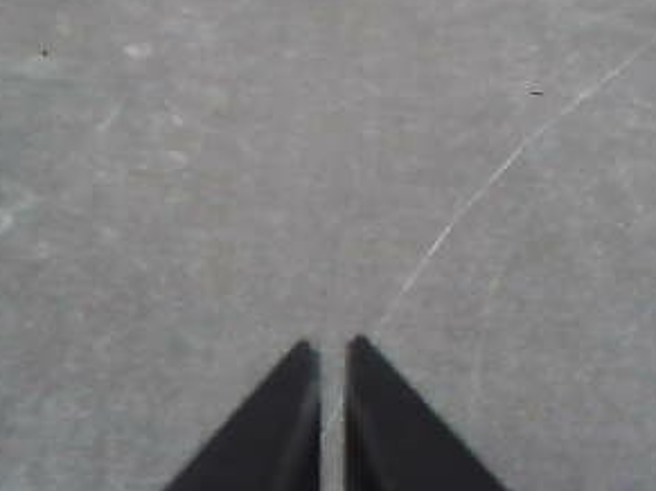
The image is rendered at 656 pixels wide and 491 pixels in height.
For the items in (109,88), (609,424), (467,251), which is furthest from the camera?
(109,88)

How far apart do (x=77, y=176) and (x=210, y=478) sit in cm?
29.7

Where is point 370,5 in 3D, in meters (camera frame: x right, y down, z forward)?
(0.023, -0.127, 0.529)

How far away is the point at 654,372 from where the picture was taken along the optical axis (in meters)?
0.33

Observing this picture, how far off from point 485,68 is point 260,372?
23.8 centimetres

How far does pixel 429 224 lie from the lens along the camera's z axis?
37.7 cm

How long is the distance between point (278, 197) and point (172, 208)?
40 millimetres

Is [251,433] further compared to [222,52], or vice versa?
[222,52]

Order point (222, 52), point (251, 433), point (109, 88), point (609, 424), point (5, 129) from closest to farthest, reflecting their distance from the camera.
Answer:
point (251, 433) < point (609, 424) < point (5, 129) < point (109, 88) < point (222, 52)

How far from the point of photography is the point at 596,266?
0.37 meters

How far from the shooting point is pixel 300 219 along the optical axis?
368mm

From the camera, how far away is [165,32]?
0.48 metres

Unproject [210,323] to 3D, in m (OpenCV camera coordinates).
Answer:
(-0.036, 0.024, 0.320)

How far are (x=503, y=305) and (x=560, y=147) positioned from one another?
0.378 ft

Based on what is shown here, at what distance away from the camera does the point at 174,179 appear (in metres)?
0.38

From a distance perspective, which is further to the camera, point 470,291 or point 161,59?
point 161,59

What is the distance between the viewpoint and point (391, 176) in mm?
399

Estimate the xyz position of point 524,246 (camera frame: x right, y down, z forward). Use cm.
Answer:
(7.1, 0.0, 37.2)

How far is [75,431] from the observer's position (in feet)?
0.92

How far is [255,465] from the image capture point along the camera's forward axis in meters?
0.09

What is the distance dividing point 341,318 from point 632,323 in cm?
9.8

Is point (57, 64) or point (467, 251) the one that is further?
point (57, 64)

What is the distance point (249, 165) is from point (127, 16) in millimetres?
139
